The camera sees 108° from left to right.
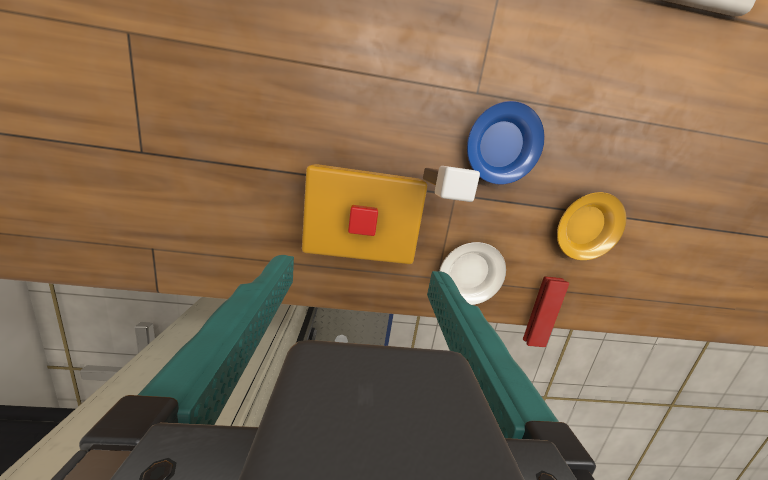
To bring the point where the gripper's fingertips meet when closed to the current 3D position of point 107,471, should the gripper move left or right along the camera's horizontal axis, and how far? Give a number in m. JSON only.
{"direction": "left", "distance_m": 0.038}

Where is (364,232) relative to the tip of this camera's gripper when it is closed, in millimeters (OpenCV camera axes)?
(-13, -32, 197)

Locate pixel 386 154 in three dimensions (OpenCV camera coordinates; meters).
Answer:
(0.004, -0.123, 0.400)

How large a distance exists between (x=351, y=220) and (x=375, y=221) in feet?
0.101

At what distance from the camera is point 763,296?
519 mm

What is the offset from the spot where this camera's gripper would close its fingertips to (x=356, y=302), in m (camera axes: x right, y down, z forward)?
(-0.034, 0.084, 0.304)

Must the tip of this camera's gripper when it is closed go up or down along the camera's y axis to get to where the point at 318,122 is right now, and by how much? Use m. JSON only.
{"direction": "up", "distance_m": 0.183}

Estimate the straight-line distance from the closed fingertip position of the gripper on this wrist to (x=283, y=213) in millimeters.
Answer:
292

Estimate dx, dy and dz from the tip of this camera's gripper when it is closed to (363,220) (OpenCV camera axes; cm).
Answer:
(-1.4, -4.7, 19.2)

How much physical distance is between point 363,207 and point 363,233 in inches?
1.33

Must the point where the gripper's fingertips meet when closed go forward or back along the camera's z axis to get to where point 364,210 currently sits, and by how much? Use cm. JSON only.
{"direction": "forward", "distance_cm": 18.8}

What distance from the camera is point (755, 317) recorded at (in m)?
0.533

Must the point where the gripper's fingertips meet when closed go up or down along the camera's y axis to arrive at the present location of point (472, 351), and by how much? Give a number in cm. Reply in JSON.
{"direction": "down", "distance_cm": 2.0}

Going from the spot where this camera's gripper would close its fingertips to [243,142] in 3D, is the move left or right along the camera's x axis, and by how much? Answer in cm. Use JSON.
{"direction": "left", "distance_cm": 18.1}

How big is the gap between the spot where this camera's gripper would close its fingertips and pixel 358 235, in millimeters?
219

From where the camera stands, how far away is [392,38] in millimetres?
357

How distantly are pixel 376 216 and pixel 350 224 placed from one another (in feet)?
0.115

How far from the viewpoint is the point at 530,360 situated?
4.831 feet

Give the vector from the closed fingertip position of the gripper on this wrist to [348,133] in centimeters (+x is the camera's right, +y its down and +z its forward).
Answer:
(-3.7, -17.0, 22.2)

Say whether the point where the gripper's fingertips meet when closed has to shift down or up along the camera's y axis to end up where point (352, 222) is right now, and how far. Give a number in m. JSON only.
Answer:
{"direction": "up", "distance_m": 0.044}
